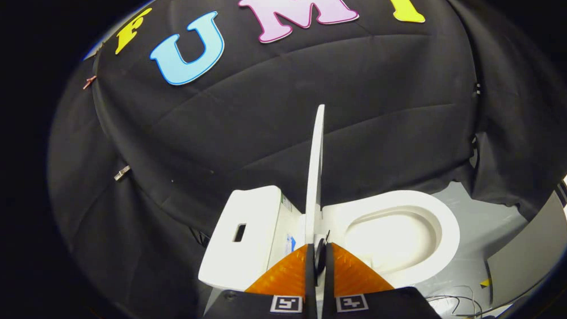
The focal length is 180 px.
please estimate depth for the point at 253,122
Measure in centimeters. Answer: 64.1 cm
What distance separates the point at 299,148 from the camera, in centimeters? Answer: 70.8 cm
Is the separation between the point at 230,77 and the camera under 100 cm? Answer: yes
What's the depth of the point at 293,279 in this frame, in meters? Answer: 0.087 m
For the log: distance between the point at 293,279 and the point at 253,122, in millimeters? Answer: 612 mm
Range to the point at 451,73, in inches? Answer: 17.3 in
